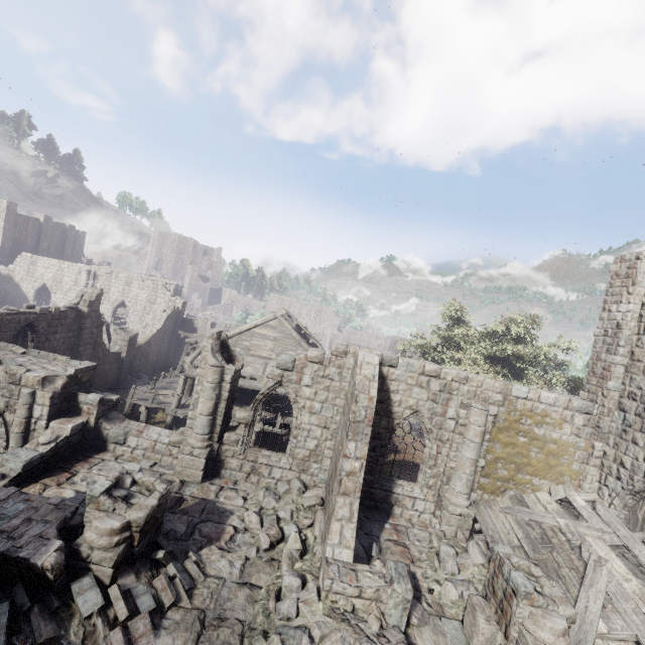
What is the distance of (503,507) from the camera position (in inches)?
469

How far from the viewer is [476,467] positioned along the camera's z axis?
476 inches

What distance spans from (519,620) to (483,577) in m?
2.34

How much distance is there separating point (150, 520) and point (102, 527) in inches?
42.1

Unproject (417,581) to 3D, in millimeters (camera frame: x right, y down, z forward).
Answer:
(2812, 7634, 9523)

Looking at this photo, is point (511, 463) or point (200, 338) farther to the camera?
point (200, 338)

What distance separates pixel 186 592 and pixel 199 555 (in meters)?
1.08

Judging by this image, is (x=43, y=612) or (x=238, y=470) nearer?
(x=43, y=612)

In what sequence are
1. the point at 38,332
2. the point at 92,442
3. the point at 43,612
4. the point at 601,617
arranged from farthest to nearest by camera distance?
the point at 38,332 > the point at 92,442 > the point at 601,617 > the point at 43,612

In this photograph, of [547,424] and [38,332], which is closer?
[547,424]

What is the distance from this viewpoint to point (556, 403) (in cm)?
1238

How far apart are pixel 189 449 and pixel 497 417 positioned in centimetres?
1160

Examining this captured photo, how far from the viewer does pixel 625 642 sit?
26.3 ft

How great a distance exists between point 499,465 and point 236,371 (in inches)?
426

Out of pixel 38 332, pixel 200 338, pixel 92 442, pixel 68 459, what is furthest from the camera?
pixel 200 338

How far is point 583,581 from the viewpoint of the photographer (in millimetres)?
9164

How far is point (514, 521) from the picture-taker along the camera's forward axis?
11.3 metres

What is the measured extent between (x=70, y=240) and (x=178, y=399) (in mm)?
40305

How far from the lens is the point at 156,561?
773 centimetres

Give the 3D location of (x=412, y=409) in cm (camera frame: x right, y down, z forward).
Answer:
(347, 336, 1241)

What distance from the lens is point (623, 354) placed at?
12062 millimetres

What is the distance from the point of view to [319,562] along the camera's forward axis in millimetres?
9008

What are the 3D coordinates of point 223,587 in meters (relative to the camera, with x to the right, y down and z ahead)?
(-2.45, 6.53, 7.96)
